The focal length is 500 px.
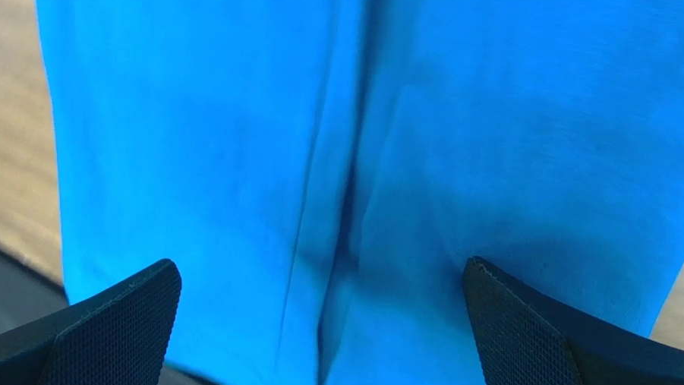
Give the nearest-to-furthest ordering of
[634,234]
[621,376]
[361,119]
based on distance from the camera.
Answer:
[621,376], [634,234], [361,119]

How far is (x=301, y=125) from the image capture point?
0.157 metres

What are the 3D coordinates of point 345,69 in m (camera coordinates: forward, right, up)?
(0.142, 0.001, 0.035)

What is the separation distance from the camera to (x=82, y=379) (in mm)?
93

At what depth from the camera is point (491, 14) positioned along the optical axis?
12.3cm

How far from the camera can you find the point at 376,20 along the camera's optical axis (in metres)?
0.135

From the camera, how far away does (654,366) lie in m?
0.067

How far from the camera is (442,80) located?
0.437 ft

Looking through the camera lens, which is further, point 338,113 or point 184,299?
point 184,299

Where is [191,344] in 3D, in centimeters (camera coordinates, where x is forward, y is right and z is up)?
(22.2, -6.8, -6.9)

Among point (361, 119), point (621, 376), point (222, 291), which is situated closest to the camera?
point (621, 376)

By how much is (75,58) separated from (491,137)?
156 mm

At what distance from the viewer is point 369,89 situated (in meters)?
0.143

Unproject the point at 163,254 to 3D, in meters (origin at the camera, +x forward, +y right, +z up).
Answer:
(0.206, -0.075, -0.026)

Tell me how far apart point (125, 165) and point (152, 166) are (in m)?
0.014

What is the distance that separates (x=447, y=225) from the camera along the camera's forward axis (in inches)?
5.76

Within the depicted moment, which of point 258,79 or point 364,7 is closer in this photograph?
point 364,7

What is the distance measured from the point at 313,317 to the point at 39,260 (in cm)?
16.9

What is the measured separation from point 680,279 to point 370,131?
92 millimetres

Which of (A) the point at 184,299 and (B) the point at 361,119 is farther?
(A) the point at 184,299

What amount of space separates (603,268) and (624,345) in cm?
5.6

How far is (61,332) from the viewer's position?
8.9cm

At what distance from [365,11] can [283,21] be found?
1.05 inches
